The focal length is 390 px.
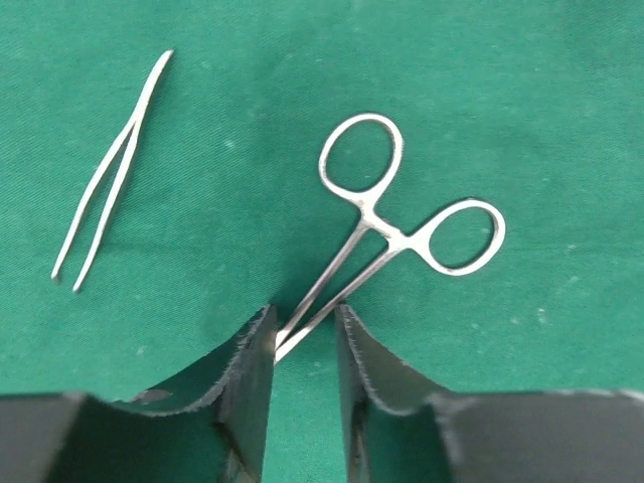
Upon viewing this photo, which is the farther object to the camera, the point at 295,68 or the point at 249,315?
the point at 249,315

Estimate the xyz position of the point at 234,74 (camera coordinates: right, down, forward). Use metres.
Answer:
(-0.028, -0.051, 0.117)

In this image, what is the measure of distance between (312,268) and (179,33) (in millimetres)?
84

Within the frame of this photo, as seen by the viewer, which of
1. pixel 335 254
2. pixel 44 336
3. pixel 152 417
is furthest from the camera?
pixel 44 336

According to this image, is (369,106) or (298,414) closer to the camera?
(369,106)

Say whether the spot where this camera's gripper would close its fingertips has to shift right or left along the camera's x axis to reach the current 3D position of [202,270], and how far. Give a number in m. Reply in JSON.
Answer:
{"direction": "left", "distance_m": 0.038}

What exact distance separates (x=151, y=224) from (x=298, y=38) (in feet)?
0.263

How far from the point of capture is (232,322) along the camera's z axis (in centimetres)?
15.4

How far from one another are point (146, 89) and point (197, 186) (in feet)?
0.109

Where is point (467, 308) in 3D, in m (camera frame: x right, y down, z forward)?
(0.051, 0.023, 0.144)

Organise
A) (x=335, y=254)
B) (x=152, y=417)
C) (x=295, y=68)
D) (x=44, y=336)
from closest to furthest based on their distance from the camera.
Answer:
(x=152, y=417), (x=295, y=68), (x=335, y=254), (x=44, y=336)

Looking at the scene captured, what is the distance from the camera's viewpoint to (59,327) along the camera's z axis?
0.162m

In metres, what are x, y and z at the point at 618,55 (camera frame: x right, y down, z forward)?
(0.080, -0.052, 0.107)

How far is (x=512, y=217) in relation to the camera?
129 millimetres

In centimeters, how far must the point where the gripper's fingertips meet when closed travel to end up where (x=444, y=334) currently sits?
5.3

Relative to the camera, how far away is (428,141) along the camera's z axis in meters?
0.121

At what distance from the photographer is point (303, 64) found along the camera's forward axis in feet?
0.375

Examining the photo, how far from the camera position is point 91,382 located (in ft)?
0.568

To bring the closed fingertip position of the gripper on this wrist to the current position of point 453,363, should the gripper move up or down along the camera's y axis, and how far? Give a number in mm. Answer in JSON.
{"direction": "down", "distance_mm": 23}

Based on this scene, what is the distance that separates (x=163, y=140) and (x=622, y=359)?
0.184m

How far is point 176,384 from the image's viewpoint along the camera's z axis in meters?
0.078

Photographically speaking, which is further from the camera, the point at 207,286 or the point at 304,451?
the point at 304,451

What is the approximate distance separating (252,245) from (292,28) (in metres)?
0.070

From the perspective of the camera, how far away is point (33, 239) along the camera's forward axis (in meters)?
0.144

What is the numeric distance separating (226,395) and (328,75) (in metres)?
0.091

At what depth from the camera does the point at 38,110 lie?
0.409 feet

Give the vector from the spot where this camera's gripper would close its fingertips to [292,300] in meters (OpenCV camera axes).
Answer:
(-0.005, -0.004, 0.000)
